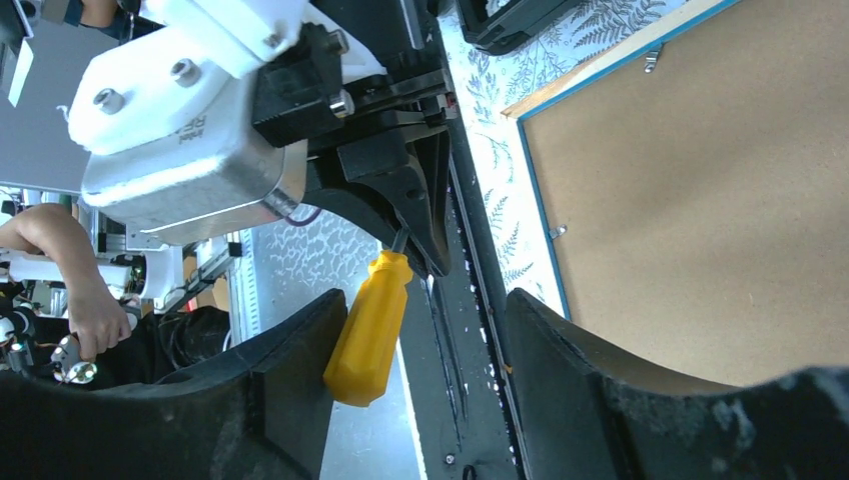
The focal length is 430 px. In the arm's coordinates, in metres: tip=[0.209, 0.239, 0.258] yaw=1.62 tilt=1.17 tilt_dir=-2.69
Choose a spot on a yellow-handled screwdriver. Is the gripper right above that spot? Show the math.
Yellow-handled screwdriver: at (367, 325)
Spot straight below the gripper: (426, 298)
Offset right in the image ≈ 0.005 m (measured in the arm's xy plane; from this camera angle, the point appears left of the landing spot)
Offset up in the image ≈ -0.008 m
Image right, in the arm's axes = (cos(yaw), sin(yaw)) = (cos(1.62), sin(1.62)) = (-0.049, 0.999)
Image up, in the arm's axes = (-sin(yaw), cos(yaw)) = (-0.999, -0.049)
Move = offset right · image right + offset up · image up = 0.005 · (-0.049, 0.999) + (-0.008) · (-0.999, -0.049) = (0.008, 0.005) m
New position = tip + move = (0.209, 0.239) + (0.008, 0.005) = (0.217, 0.244) m
Distance to move = √(0.008² + 0.005²) = 0.009 m
Lined up (within 0.02 m)? 0.009 < 0.02, so yes
